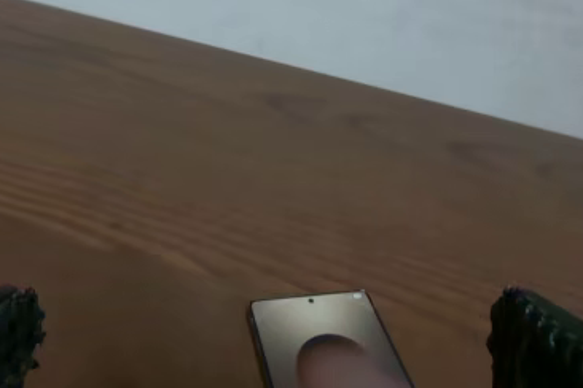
Along the approach direction, how far must the gripper still advance to reach the phone?
Answer: 4.4 inches
How far should the hand move laterally to line up with the phone?
Answer: Right 1.4 inches
